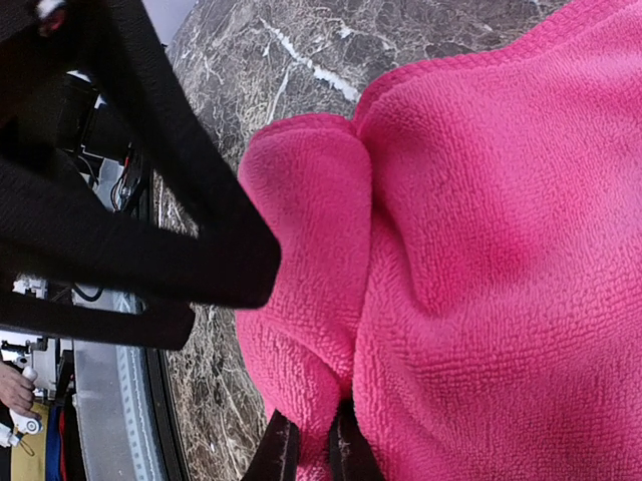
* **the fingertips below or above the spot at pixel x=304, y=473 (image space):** Above
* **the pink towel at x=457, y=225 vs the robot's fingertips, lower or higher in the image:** Higher
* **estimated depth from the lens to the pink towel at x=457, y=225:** 0.071 m
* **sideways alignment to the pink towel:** Right by 0.032 m
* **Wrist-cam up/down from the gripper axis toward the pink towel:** Up
